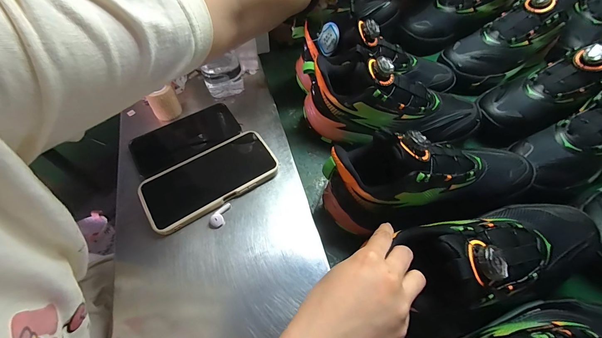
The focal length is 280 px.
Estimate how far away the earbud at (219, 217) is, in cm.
34.6
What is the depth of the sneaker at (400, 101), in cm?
41.8
